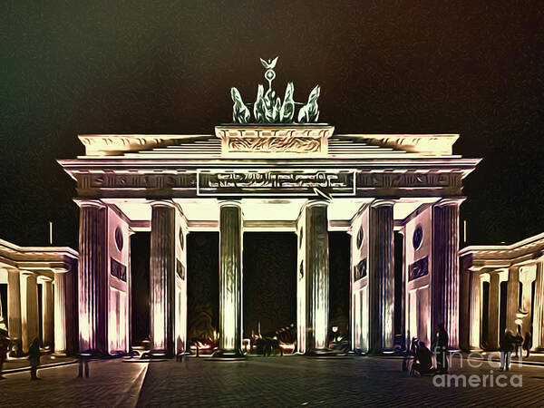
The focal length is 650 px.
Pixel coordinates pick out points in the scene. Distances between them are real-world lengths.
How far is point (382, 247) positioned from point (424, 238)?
12.7ft

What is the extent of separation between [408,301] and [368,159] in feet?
38.4

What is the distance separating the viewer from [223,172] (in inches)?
1548

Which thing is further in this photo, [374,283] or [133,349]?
[133,349]

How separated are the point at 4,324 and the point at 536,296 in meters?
36.0

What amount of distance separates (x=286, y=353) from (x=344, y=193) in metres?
14.9

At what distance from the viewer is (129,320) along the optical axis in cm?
4525

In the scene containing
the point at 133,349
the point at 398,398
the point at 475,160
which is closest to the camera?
the point at 398,398

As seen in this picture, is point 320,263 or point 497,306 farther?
point 497,306

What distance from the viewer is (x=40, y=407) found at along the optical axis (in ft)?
54.6

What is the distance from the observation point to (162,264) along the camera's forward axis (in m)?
38.9

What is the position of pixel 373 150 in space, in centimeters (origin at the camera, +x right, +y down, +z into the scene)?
(622, -332, 3978)

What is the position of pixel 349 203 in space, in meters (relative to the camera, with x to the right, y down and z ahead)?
(4.90, -0.03, 40.84)

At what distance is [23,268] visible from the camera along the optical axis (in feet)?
156

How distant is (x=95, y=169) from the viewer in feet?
127

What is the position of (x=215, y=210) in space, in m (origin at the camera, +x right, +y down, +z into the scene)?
(-3.83, 0.46, 43.72)

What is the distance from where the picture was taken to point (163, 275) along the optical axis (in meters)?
38.8

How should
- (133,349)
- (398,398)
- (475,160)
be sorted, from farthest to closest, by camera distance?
(133,349) → (475,160) → (398,398)

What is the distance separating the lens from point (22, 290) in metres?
48.4

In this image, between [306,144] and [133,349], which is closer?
[306,144]

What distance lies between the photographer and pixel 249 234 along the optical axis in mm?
55531

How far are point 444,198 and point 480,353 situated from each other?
11.7 metres

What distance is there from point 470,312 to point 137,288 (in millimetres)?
26237
